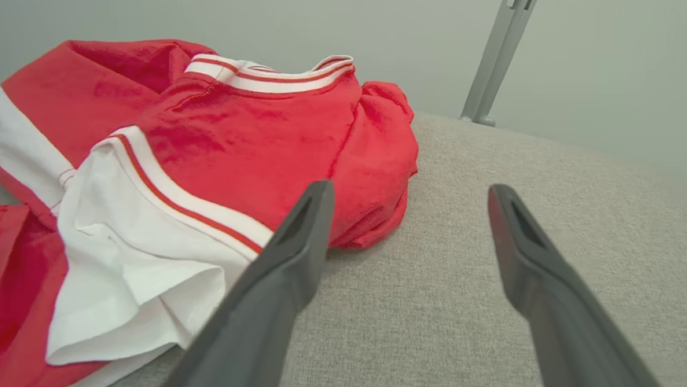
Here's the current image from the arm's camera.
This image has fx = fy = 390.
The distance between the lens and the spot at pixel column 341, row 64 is 34.8 centimeters.
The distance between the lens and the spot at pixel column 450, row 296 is 23.6 centimeters.
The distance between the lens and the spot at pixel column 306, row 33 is 66.5 centimeters.
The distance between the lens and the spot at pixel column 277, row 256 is 8.2 centimeters.
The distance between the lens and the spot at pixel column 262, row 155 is 25.1 centimeters.
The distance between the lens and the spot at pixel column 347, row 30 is 65.8 centimeters.
